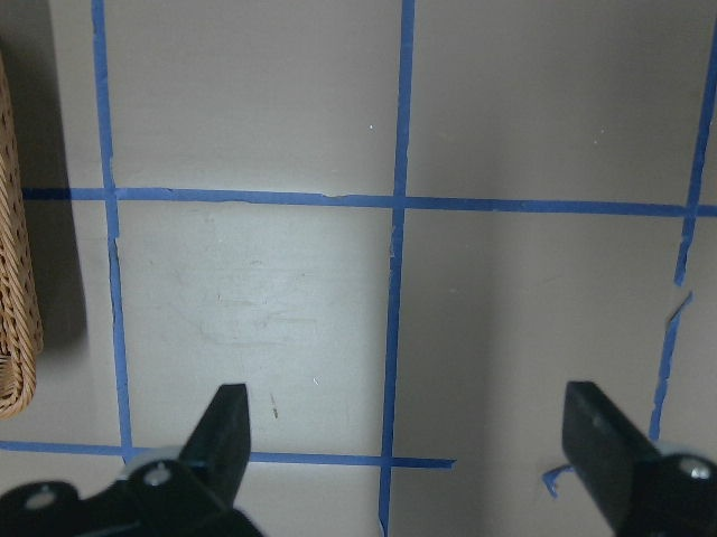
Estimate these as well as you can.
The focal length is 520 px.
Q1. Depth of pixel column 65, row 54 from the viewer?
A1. Around 413 mm.

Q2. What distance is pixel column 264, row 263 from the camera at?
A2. 446 mm.

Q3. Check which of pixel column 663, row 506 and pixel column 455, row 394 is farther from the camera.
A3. I think pixel column 455, row 394.

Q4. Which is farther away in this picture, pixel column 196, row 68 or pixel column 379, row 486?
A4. I think pixel column 379, row 486.

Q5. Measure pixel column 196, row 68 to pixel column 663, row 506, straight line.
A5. roughly 424 mm

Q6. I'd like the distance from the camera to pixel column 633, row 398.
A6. Roughly 464 mm.

